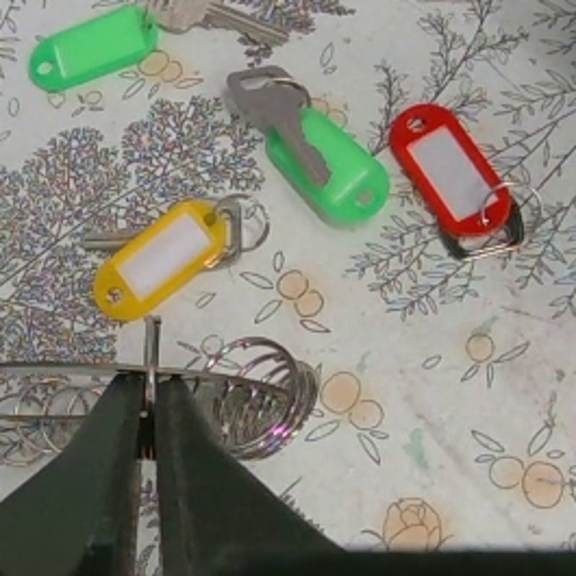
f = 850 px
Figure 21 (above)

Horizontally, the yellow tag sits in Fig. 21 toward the left.
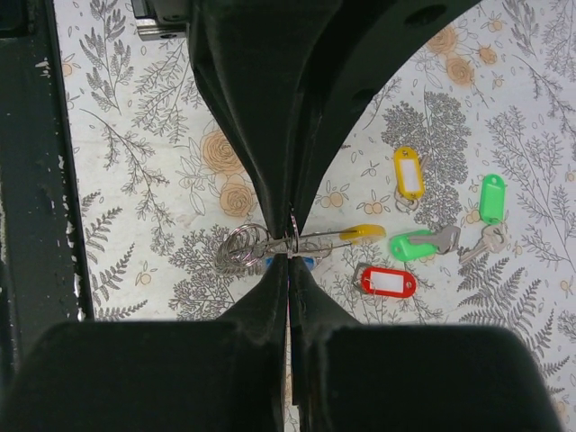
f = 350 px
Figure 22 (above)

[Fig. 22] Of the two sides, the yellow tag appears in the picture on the right.
